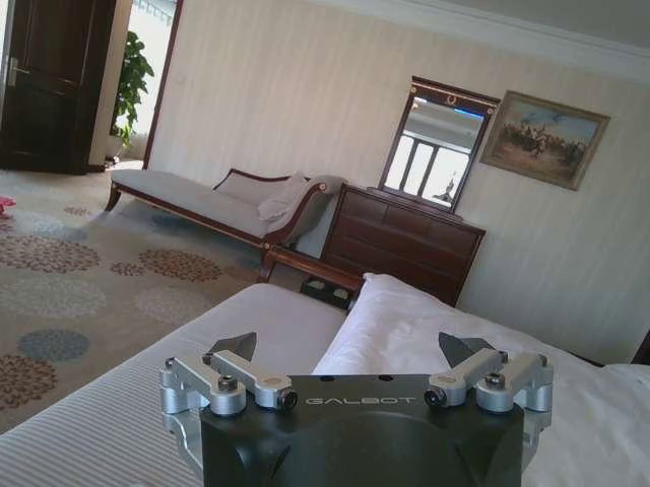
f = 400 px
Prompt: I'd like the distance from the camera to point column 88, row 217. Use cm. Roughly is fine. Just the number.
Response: 315

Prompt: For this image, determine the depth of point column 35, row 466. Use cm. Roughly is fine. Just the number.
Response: 65

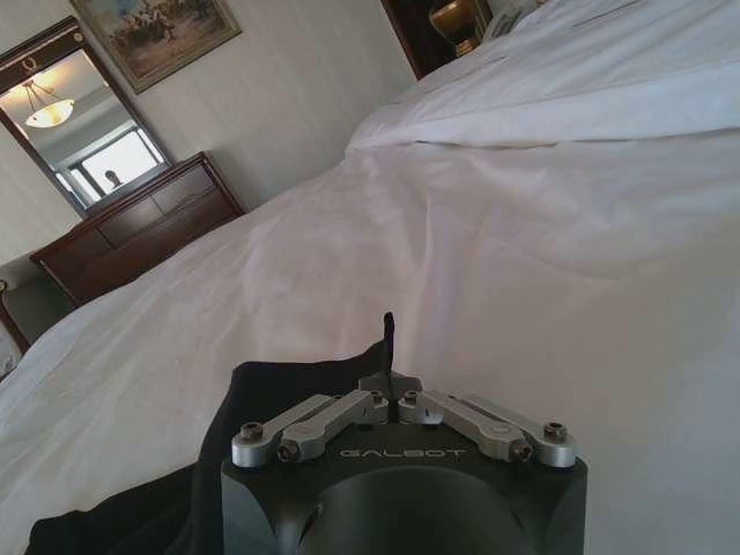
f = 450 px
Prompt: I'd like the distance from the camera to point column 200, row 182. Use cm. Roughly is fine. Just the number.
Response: 270

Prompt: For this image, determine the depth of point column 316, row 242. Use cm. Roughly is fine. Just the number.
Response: 61

